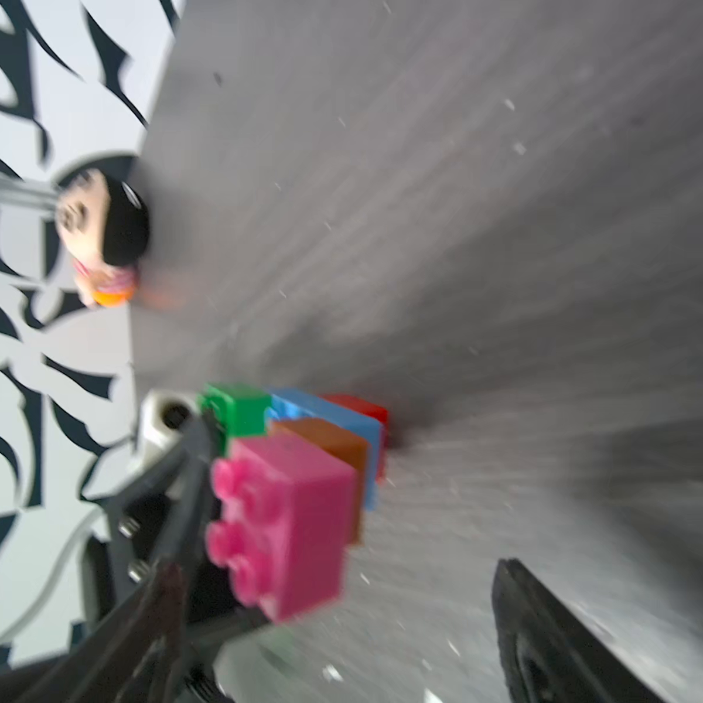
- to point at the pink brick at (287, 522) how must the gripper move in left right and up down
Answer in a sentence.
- The move is 1.4 cm left and 1.6 cm up.
